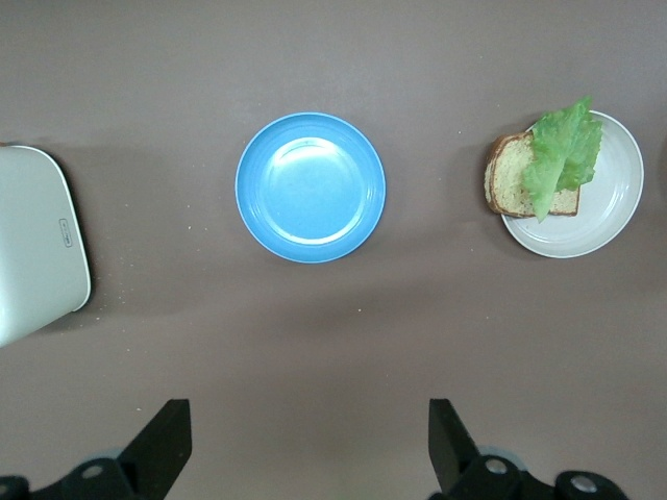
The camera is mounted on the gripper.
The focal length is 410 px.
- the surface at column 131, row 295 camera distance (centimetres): 58.8
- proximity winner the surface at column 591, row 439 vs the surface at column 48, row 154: surface at column 48, row 154
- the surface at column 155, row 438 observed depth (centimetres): 12.1
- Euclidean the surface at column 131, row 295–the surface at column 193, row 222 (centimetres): 14.5
